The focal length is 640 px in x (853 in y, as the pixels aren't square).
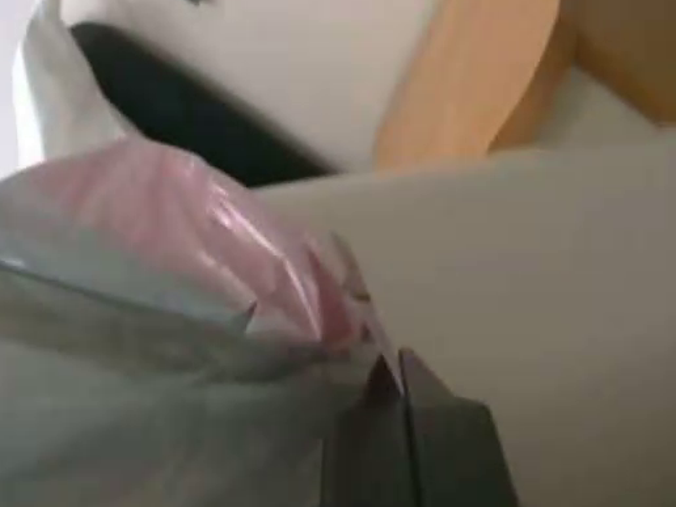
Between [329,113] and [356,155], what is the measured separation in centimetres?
5.6

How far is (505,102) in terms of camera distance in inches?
12.33

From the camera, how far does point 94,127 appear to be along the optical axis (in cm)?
77.1

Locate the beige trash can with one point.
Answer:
(628, 337)

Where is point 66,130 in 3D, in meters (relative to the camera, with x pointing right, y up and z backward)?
(-0.315, 0.106, -0.756)

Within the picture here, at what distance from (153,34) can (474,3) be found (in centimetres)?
47.0

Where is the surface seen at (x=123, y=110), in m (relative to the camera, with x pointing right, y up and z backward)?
(-0.261, 0.130, -0.798)

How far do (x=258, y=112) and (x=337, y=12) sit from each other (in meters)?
0.16

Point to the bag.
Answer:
(155, 207)

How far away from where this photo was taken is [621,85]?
0.30m

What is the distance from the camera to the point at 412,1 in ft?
2.25

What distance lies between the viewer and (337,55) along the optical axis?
2.462ft

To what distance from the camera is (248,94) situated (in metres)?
0.82

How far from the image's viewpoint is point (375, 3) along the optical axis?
2.298 feet

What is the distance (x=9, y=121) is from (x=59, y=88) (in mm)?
256

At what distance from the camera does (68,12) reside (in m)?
0.82
